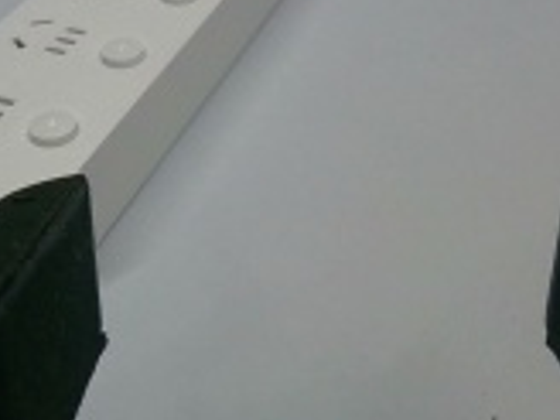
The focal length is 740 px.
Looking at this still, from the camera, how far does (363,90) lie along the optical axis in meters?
0.289

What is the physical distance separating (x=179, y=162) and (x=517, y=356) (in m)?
0.129

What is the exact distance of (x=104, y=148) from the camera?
22.1 cm

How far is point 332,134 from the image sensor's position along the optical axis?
27.0cm

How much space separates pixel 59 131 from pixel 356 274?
0.098m

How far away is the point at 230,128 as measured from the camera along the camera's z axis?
0.273 meters

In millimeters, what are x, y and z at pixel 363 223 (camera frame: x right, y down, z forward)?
(27, 5, 239)

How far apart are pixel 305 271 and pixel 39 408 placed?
5.66 inches

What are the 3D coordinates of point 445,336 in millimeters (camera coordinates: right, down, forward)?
(46, 36, 206)

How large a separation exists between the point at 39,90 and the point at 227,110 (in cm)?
7.1

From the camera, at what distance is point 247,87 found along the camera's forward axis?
0.291m

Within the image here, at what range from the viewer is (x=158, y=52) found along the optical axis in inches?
9.94

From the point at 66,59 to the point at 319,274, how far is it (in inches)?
4.39

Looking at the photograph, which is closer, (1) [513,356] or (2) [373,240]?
(1) [513,356]

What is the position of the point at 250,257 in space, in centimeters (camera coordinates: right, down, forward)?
(-0.9, 1.5, 22.8)

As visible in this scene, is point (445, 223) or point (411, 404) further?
point (445, 223)

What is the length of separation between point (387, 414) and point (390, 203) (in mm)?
79

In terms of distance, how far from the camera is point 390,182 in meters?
0.252

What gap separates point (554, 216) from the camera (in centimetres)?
24.0

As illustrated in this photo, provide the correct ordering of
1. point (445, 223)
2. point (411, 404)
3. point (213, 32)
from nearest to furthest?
point (411, 404) < point (445, 223) < point (213, 32)

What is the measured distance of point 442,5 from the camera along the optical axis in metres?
0.333

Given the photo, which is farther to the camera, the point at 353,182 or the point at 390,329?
the point at 353,182

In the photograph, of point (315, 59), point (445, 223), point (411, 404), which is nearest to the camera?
point (411, 404)
